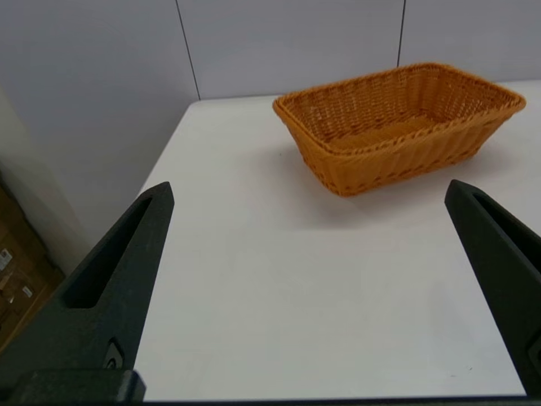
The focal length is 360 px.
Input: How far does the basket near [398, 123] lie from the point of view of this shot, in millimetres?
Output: 594 millimetres
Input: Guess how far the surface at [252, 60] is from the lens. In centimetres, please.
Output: 70 centimetres
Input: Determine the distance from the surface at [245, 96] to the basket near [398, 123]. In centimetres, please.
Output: 32 centimetres
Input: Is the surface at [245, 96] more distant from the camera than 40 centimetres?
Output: Yes
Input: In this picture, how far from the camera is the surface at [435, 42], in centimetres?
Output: 66 centimetres
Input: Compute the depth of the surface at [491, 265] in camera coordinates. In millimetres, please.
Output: 96 millimetres
